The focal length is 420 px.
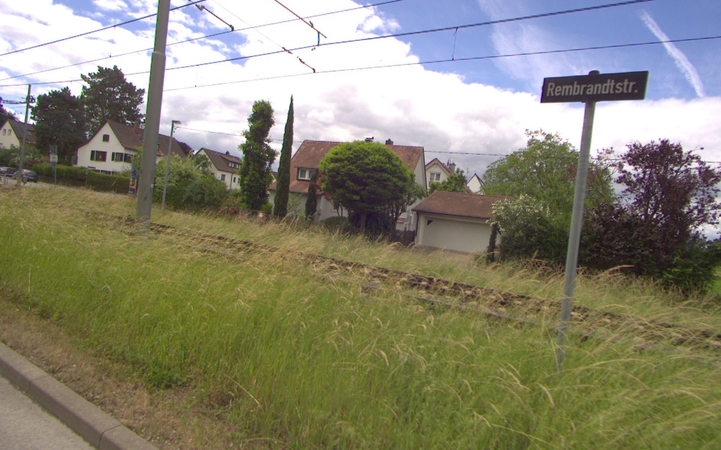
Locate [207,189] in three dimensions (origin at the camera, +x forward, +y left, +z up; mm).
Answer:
(32560, 11740, 2607)

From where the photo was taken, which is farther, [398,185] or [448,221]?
[448,221]

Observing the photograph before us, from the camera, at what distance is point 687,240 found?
15.8 meters

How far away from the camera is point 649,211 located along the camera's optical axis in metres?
17.3

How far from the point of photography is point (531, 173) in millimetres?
39216

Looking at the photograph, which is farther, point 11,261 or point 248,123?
point 248,123

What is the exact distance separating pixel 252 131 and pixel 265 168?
2825 mm

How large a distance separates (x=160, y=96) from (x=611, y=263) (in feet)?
58.4

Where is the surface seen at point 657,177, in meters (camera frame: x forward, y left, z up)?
(16.13, -11.82, 1.81)

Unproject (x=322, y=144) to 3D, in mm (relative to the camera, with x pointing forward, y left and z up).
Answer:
(43169, 3872, 7973)

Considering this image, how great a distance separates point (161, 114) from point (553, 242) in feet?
53.7

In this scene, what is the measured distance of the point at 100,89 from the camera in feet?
263

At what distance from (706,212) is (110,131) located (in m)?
70.8

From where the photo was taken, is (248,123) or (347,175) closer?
(347,175)

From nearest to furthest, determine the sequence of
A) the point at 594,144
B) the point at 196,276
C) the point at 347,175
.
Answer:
1. the point at 594,144
2. the point at 196,276
3. the point at 347,175

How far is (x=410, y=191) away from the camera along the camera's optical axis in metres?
27.4

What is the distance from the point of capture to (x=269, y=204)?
3827 cm

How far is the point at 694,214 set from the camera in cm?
1579

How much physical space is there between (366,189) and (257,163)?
1030 cm

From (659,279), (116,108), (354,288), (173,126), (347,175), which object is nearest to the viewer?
(354,288)

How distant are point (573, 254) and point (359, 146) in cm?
2154

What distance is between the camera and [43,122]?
79992 mm

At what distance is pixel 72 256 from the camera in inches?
206
